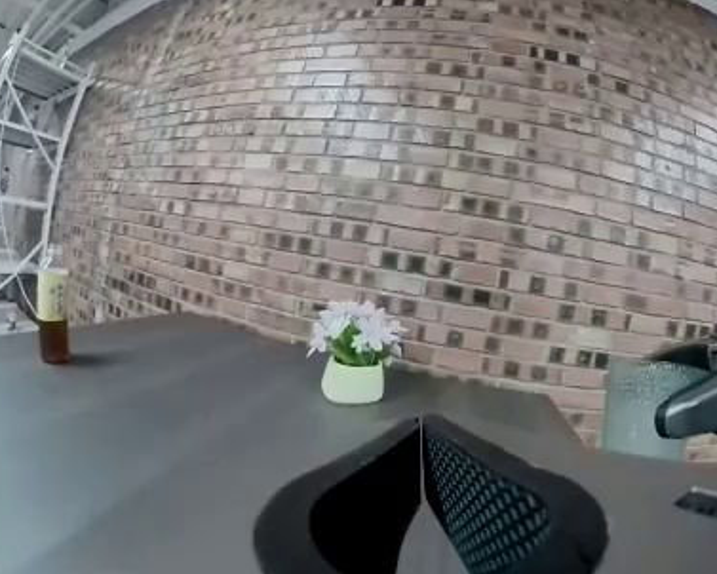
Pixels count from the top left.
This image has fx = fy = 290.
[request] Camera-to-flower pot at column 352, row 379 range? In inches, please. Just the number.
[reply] 21.6
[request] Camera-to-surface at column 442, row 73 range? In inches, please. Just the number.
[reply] 27.1
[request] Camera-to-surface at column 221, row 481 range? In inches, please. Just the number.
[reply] 12.2
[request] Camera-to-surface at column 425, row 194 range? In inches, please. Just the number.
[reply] 28.5
